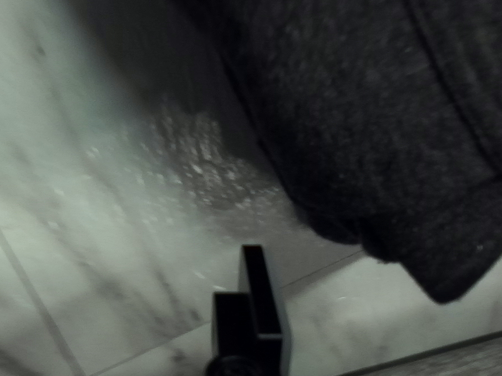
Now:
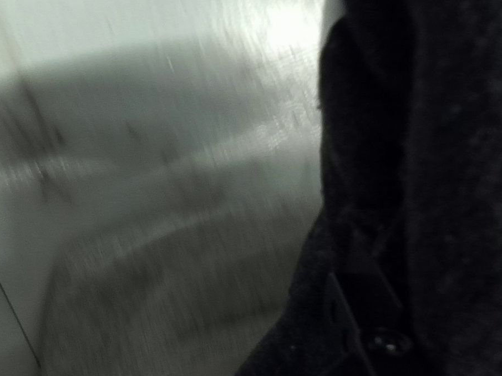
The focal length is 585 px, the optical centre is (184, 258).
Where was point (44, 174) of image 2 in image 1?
[178, 353]
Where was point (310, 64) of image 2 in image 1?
hidden
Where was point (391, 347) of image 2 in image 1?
on the gripper
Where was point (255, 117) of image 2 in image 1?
hidden
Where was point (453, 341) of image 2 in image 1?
on the gripper
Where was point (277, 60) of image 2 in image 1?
hidden
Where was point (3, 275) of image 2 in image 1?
out of view
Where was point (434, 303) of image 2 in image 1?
on the gripper
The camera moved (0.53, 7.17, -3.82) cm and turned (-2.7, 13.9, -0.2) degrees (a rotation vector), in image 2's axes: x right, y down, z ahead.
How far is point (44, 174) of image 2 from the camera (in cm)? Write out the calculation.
Match in image 1: (178, 353)
Lens distortion: small
With the camera's turn undone = (178, 353) rotated by (2.7, -13.9, 0.2) degrees = (33, 327)
Parallax in y = 327 - 174 = 153 px
Pixels from centre = 327 - 258 = 69 px
Depth = (focal length * move down - pixels from centre * move ahead) / parallax = (585 * 7.17 - 69 * (-3.82)) / 153 = (4194.45 - (-263.58)) / 153 = 4458.03 / 153 = 29.1 cm
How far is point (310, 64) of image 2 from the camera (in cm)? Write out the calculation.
Match in image 1: hidden, so can't triangulate
Estimated depth ~ 33.1 cm
